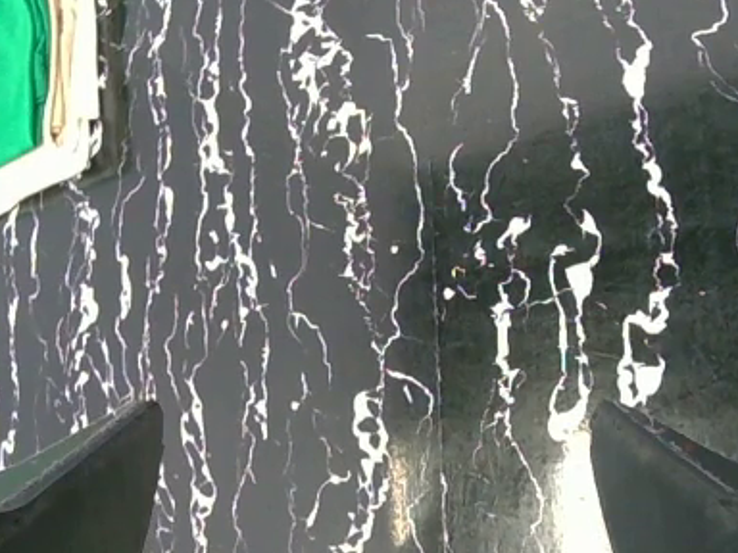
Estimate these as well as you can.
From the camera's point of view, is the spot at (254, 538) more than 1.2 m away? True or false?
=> false
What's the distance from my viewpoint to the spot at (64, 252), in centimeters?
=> 68.8 cm
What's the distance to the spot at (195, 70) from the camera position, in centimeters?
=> 60.5 cm
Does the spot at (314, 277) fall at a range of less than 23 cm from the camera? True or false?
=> false
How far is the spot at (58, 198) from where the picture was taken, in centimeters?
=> 70.2 cm
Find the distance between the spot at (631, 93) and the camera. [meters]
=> 0.390 m
